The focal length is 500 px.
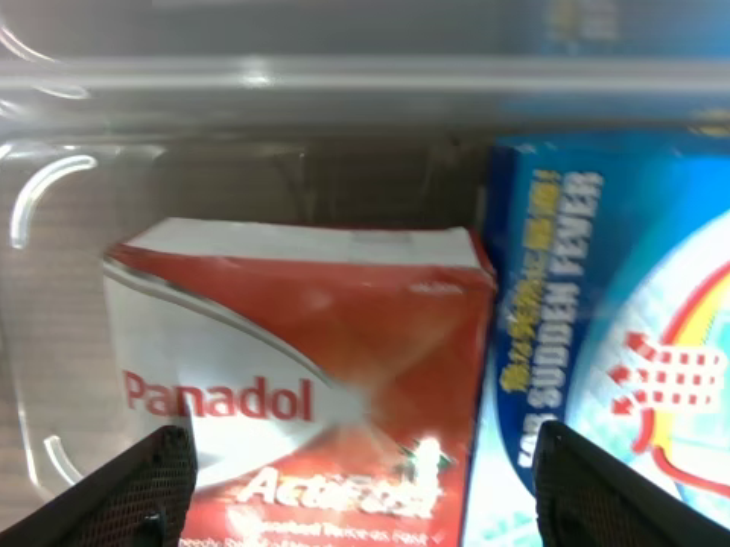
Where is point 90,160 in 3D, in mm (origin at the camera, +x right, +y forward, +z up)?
(-66, 116, 27)

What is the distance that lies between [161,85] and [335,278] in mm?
68

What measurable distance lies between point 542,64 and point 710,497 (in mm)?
100

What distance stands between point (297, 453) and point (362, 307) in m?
0.030

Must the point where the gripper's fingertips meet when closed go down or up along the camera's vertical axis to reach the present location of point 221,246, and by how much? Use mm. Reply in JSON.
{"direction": "up", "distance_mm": 39}

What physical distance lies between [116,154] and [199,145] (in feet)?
0.068

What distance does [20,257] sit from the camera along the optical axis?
0.402 feet

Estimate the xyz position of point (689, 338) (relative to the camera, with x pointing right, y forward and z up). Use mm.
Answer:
(63, 97, -13)

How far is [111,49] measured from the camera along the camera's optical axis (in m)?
0.110

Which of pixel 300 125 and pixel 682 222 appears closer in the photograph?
pixel 682 222

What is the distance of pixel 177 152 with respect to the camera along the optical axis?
11.6 centimetres

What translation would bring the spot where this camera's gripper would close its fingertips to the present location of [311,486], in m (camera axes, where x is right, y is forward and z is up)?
(-0.006, -0.004, -0.006)

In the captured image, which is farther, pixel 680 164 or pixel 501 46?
pixel 501 46

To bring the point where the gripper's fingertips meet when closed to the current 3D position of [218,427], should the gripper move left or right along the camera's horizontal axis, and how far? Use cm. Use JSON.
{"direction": "left", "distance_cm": 2.3}

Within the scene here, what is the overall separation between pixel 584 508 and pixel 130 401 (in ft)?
0.262

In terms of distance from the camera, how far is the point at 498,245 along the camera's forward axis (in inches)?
3.77

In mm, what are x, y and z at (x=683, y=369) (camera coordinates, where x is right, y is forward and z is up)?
(63, 98, -19)

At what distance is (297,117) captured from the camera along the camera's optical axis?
0.374 ft

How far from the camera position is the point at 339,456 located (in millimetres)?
89

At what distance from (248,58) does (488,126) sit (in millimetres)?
57

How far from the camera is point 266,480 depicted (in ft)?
0.298

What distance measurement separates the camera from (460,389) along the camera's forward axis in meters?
0.086

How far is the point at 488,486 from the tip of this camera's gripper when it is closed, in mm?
33

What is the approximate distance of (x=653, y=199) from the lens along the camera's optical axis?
0.090 meters
